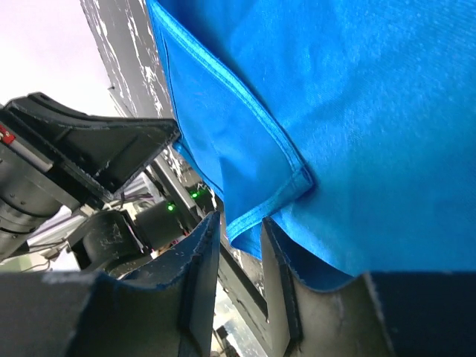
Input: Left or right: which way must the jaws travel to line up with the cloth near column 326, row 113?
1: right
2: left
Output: 1
